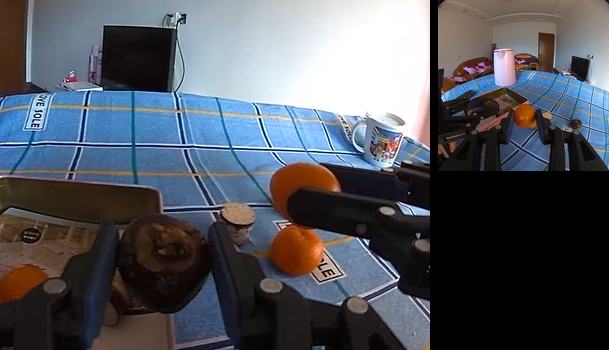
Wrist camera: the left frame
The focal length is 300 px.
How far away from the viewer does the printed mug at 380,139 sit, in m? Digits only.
0.530
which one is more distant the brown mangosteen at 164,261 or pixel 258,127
pixel 258,127
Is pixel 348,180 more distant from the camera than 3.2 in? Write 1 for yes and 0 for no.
1
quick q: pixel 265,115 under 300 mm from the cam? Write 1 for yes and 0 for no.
0
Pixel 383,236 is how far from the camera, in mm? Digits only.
105
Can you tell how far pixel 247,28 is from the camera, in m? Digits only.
1.455
